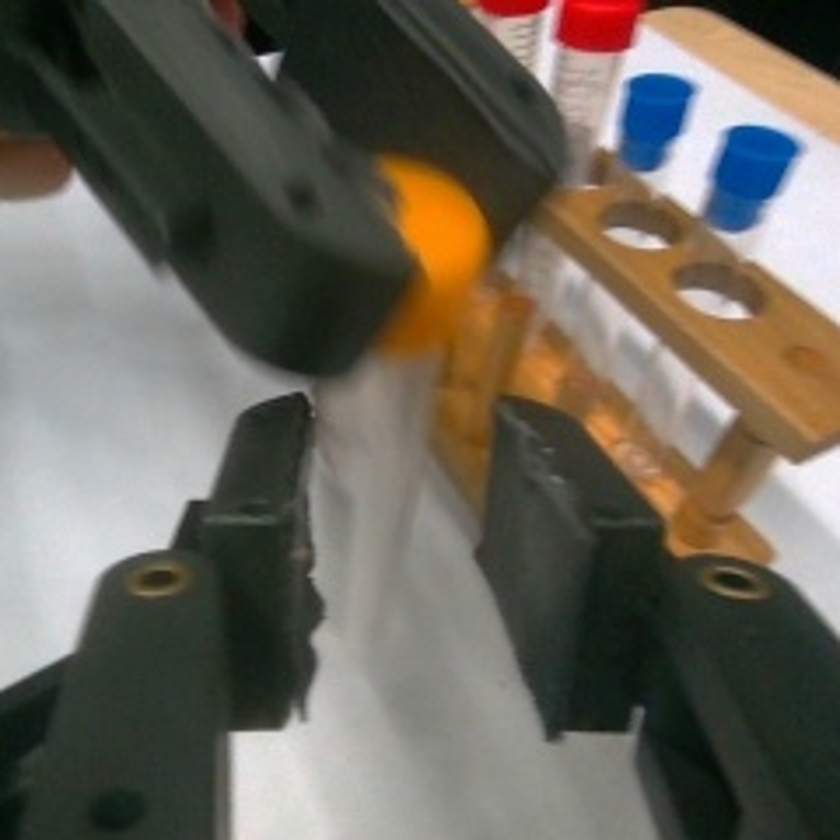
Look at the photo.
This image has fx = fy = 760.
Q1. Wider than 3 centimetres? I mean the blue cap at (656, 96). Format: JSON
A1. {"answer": false}

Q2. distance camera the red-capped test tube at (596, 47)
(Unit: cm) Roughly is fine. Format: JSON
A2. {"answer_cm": 19}

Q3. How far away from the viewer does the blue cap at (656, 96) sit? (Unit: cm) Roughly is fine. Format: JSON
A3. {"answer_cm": 18}

